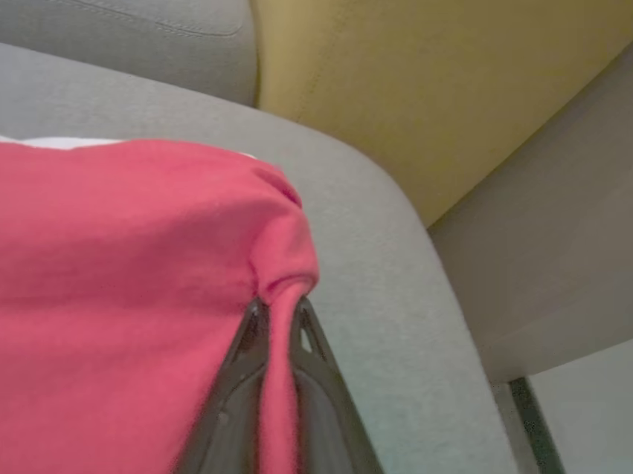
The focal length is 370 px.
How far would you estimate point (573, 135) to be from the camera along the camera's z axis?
1.499 ft

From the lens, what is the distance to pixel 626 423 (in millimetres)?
537

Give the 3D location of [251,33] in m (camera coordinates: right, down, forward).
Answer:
(-0.081, -0.248, 0.469)

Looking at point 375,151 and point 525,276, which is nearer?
point 375,151

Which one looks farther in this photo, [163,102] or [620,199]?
[620,199]

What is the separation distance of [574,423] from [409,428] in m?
0.595

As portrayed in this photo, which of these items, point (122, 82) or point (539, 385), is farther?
point (539, 385)

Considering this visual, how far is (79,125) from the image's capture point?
0.656 feet

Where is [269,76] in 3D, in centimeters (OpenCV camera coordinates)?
(-5.7, -19.0, 45.3)

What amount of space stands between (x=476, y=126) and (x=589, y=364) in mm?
445

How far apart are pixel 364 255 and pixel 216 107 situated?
16.7 cm

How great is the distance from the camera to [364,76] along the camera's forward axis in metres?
0.373

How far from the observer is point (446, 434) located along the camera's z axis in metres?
0.190

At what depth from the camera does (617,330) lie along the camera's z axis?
0.513 metres

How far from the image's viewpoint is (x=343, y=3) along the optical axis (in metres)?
0.349

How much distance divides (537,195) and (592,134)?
81 millimetres

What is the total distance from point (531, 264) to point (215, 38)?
0.456 meters

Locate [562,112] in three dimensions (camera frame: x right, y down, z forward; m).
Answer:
(0.284, -0.143, 0.470)

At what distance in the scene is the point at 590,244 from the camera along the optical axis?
42.4cm

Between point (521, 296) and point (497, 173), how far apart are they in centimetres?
16.9

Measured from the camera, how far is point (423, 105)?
0.404 metres

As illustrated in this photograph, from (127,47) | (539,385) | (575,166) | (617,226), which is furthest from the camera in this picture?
(539,385)

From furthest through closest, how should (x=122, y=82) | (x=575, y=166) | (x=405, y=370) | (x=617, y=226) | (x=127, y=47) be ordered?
(x=575, y=166) > (x=617, y=226) > (x=127, y=47) > (x=122, y=82) > (x=405, y=370)
